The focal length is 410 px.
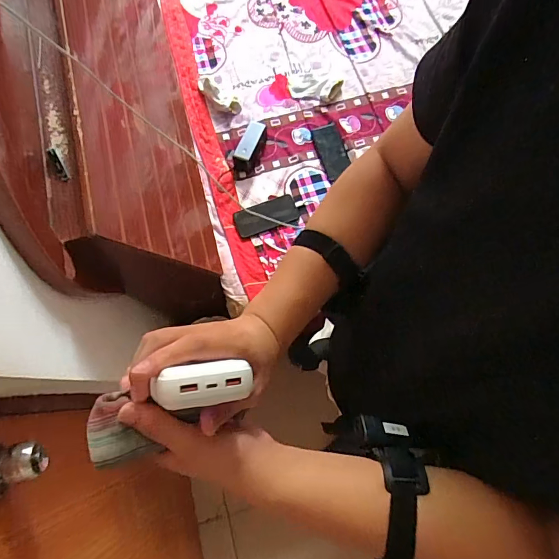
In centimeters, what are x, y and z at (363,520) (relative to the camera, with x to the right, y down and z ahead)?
(6.5, 18.6, 31.6)

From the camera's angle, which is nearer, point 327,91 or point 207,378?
point 207,378

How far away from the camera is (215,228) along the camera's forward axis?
107.6 cm

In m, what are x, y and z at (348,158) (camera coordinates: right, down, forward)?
(0.192, -0.337, 1.120)

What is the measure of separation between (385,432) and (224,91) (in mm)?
1031

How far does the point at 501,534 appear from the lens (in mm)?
305

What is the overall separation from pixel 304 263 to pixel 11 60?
2.189 ft

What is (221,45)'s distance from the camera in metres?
1.216

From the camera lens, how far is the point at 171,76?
4.142 feet

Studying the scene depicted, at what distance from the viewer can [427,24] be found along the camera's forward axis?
1.235 metres

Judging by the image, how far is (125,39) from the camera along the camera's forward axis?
1304mm

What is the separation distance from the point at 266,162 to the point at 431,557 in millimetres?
967

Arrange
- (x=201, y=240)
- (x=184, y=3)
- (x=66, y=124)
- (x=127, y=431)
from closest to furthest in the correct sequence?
(x=127, y=431), (x=66, y=124), (x=201, y=240), (x=184, y=3)

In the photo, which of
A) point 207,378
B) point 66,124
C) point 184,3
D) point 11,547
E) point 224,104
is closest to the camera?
point 207,378

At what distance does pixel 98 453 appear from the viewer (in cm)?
31.5

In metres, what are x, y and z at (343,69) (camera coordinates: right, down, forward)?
(0.192, -0.624, 1.191)

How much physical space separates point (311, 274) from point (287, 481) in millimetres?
186

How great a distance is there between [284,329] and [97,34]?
1140 mm

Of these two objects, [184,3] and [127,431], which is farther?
[184,3]

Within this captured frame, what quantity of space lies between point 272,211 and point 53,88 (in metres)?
0.533

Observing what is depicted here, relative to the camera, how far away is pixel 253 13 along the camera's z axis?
125.1 cm

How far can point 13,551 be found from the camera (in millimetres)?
555

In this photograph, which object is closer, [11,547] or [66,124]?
[11,547]
